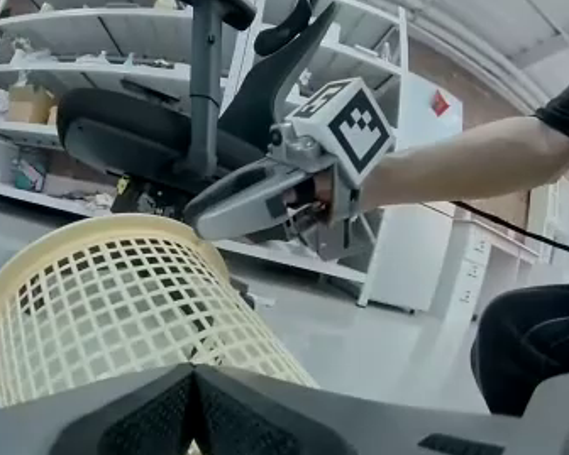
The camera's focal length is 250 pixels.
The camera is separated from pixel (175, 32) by 1.362 meters.
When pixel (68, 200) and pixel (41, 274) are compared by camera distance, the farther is pixel (68, 200).
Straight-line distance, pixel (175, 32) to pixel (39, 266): 1.891 meters.
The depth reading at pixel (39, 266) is 0.111 meters.
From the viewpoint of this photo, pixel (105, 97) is 0.345 meters away.
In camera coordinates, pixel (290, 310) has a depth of 1.049 meters.
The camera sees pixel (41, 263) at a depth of 0.113 meters.
